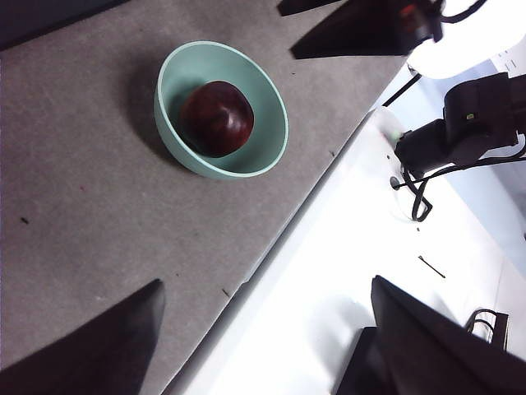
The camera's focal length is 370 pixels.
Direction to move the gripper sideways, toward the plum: left.
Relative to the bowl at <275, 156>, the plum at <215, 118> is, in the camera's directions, 2 inches to the left, 1 inch up and 1 inch back.
